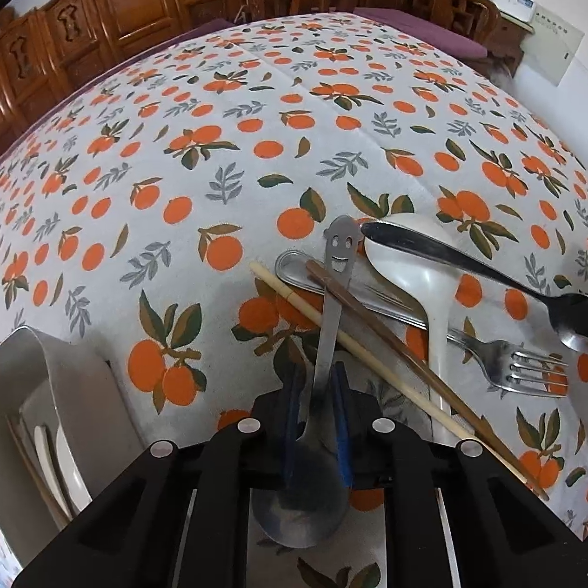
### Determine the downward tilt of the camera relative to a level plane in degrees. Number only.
68

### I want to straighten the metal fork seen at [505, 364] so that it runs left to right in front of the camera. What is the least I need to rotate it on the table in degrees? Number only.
19

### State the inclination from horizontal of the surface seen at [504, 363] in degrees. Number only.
1

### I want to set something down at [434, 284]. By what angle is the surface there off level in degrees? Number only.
7

